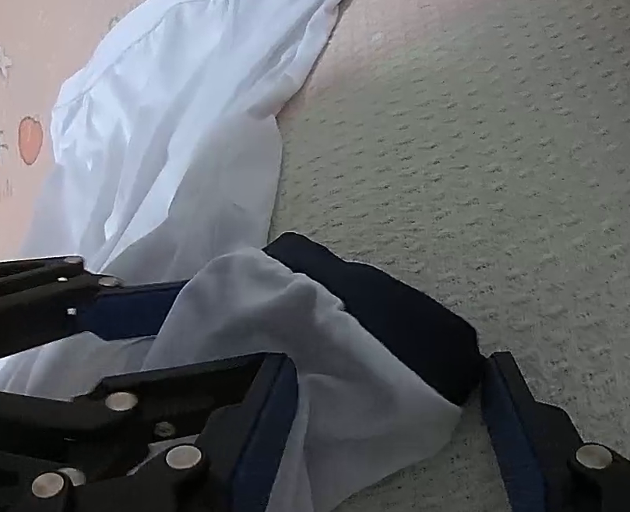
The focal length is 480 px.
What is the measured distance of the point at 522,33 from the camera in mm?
156

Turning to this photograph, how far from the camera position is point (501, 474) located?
9.1cm

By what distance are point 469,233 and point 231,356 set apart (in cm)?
7.6

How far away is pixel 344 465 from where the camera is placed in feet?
0.38

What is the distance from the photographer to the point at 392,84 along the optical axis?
0.19m

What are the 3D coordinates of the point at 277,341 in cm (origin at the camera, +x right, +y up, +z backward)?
(-1.0, -2.3, -12.8)

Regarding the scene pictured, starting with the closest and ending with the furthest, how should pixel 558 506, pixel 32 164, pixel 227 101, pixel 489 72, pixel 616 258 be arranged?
pixel 558 506
pixel 616 258
pixel 489 72
pixel 227 101
pixel 32 164

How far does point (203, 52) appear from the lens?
0.980ft

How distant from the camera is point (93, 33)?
1.353 ft

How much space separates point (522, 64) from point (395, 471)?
13.8 cm

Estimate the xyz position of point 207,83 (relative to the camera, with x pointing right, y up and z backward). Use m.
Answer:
(-0.066, 0.101, -0.271)

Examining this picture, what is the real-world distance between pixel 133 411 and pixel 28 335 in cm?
5.5

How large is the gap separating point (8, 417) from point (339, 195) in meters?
0.13

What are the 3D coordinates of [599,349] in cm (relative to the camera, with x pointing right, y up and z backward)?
(6.3, -2.2, -9.4)

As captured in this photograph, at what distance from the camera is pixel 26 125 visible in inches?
22.05

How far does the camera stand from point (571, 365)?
9.7 cm

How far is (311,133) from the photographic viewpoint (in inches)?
7.85

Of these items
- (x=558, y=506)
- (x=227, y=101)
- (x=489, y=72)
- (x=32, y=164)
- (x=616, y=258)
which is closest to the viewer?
(x=558, y=506)

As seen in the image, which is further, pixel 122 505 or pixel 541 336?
pixel 541 336

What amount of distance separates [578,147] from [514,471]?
0.299 ft

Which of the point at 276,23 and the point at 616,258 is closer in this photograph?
the point at 616,258

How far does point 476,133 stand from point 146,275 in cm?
13.1

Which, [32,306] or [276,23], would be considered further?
[276,23]
